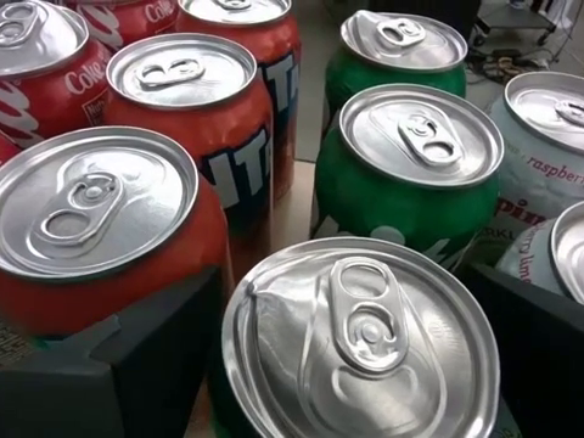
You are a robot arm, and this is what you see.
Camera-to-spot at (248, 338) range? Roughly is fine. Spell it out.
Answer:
Three inches
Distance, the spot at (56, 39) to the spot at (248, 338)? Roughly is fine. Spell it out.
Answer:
Six inches
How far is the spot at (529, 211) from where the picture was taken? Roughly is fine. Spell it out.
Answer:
Six inches
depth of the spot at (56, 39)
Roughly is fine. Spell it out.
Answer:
Six inches
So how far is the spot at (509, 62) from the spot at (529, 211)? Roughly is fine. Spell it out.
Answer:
One hundred fourteen inches
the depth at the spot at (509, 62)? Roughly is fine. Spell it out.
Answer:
Ninety-eight inches
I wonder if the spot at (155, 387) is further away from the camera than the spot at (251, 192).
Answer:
No
